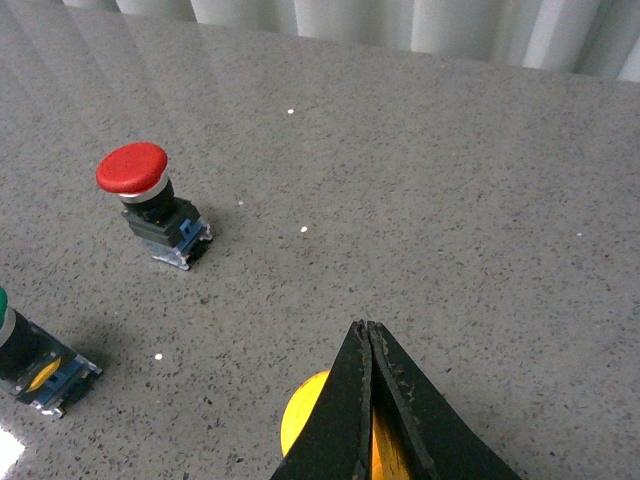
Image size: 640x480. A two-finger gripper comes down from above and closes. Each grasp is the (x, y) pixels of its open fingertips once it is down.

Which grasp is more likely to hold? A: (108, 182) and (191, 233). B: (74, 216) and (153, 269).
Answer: A

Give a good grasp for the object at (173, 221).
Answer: [[103, 225], [198, 176]]

